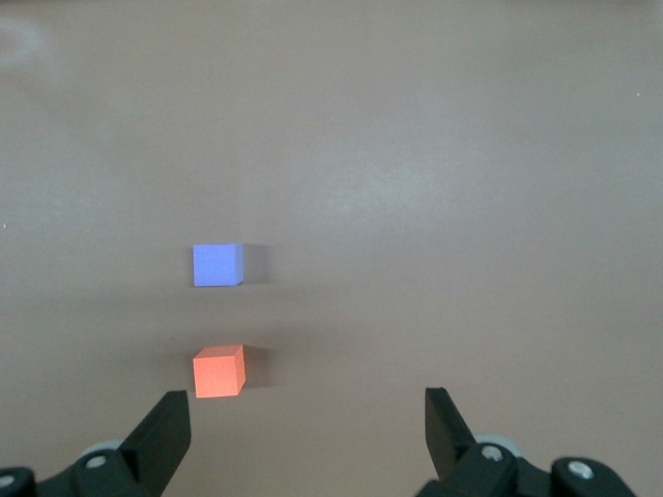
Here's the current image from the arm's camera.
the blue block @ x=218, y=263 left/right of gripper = left
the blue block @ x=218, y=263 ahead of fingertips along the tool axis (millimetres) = 417
